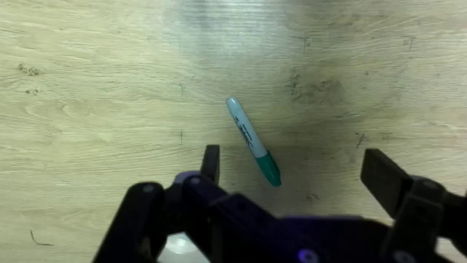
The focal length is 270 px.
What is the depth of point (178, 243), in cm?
41.5
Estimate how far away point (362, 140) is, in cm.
36.1
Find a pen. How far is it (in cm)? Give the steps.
Location: (261, 155)
Endpoints: (229, 97), (279, 185)
Size in the image = sqrt((279 - 229)^2 + (185 - 97)^2) = 101 px
True size ≈ 14.0 cm
Depth = focal length * true size / size in the image = 270 * 14.0 / 101 = 37.4 cm
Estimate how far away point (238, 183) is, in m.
0.385
